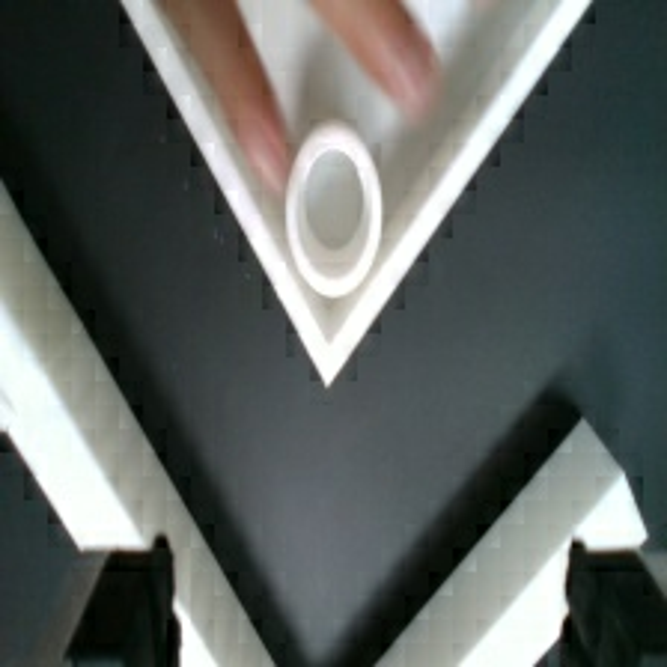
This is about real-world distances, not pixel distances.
The distance of the spot at (483, 489) from the spot at (507, 46) is about 10.4 centimetres.
The spot at (153, 171) has a depth from the camera of 18.0 centimetres.
The spot at (340, 275) appears at a camera distance of 16.3 centimetres.
The camera is separated from the spot at (507, 46) by 17.5 centimetres.
